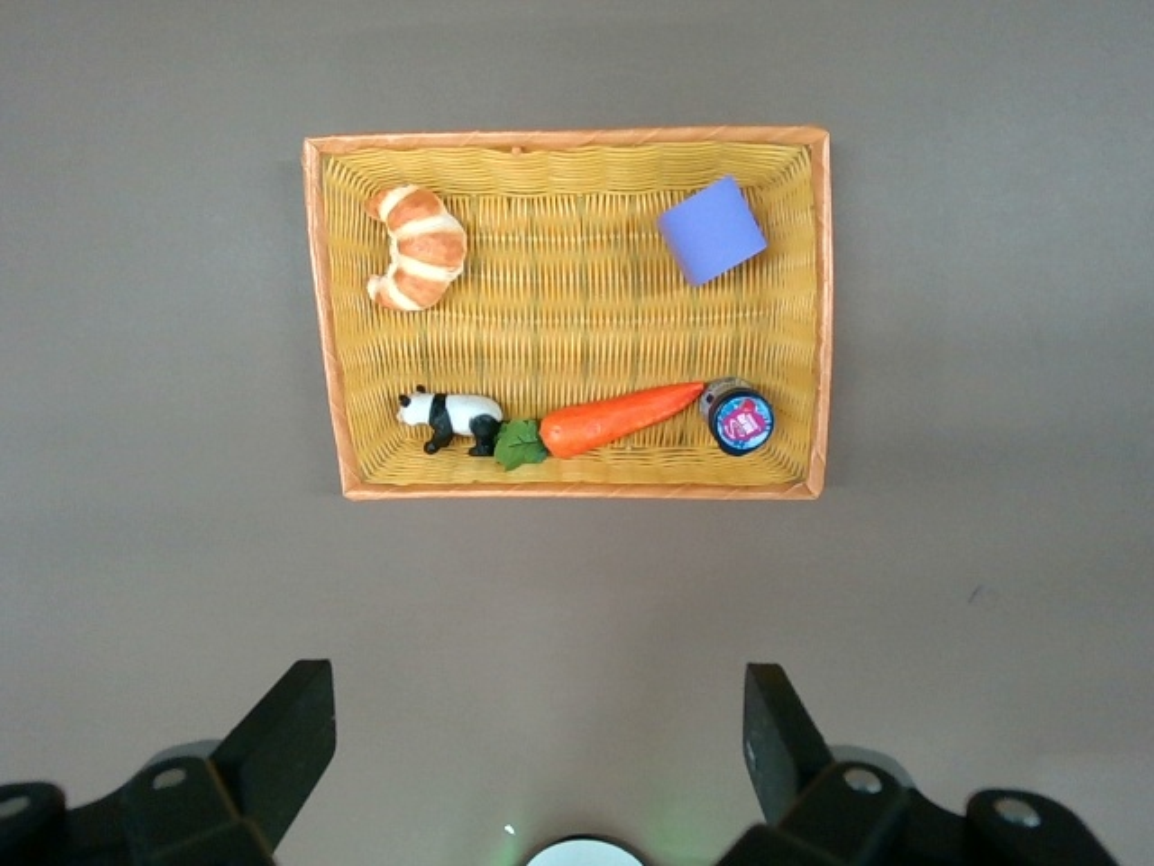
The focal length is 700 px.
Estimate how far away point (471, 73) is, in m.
0.568
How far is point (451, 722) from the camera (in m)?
0.689
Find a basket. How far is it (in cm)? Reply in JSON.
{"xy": [570, 307], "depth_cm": 60.0}
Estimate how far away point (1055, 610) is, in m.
0.643
